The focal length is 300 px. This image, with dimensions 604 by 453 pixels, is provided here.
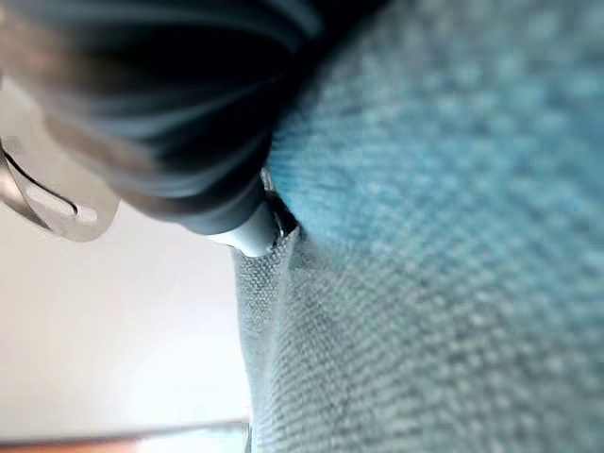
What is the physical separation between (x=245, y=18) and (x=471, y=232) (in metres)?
0.05

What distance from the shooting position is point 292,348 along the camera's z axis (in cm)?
9.4

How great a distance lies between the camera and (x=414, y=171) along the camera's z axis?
56mm

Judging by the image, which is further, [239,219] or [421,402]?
[239,219]

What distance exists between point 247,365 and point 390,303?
0.08 m

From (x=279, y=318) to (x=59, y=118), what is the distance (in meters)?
0.08

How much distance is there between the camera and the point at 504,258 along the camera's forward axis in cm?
5.0

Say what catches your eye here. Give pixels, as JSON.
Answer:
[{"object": "teal fabric", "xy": [454, 236]}]

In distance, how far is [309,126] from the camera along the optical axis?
0.07 metres

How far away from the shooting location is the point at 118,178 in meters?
0.07

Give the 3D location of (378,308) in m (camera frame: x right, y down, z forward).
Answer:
(0.022, 0.016, 0.072)

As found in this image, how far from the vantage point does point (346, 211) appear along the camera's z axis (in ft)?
0.24

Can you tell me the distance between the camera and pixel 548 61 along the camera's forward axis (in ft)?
0.12

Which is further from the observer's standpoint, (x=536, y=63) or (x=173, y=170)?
(x=173, y=170)

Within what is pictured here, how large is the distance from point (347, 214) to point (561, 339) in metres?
0.04

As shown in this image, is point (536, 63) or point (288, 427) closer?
point (536, 63)

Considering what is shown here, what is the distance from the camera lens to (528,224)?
46mm

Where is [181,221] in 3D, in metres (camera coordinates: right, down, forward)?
(-0.029, -0.005, 0.080)
